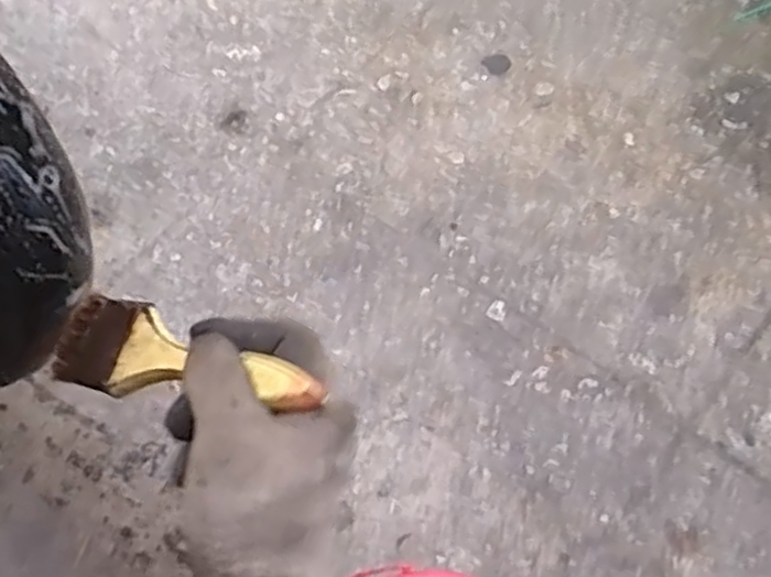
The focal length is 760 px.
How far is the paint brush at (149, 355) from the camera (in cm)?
36.3
